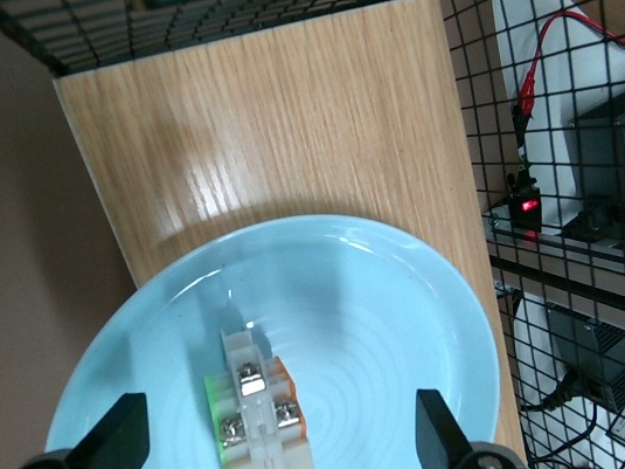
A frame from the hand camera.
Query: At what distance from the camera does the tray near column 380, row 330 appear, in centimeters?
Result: 20.4 cm or so.
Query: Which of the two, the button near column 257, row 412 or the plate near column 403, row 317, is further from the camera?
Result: It would be the plate.
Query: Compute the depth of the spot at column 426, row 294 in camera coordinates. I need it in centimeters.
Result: Around 20.2 cm.
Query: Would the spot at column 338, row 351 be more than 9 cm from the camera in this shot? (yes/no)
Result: Yes
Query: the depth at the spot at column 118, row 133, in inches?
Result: 6.4 in.
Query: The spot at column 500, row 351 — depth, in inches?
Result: Estimated at 9.0 in.
